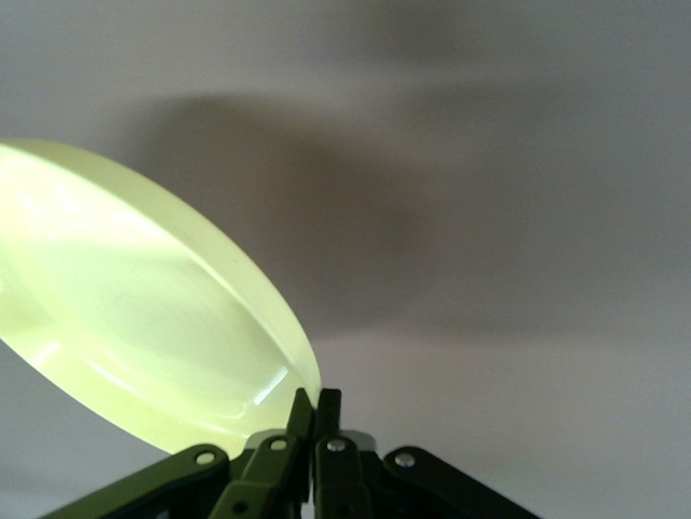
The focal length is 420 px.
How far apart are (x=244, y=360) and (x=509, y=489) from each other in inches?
14.35

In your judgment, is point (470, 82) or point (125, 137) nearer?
point (470, 82)

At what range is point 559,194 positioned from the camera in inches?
9.37

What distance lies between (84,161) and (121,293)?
0.073 metres

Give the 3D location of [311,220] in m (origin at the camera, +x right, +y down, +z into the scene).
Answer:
(-0.024, -0.026, 0.270)

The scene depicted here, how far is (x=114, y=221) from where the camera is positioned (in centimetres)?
14.5

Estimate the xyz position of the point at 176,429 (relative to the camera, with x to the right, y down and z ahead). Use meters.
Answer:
(-0.084, 0.083, 0.204)

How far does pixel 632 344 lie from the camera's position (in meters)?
0.292

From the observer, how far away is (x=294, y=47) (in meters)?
0.214

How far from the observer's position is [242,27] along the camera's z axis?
212 mm

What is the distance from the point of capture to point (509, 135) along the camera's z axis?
0.734 feet

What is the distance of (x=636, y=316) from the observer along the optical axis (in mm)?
278

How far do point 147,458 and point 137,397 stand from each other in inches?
13.14

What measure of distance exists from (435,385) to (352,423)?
0.093 m

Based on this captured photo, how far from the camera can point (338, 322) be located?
1.035 ft

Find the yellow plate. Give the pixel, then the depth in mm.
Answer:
(141, 314), 177 mm

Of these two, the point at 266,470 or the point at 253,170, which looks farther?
the point at 253,170

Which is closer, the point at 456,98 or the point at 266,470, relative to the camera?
the point at 266,470
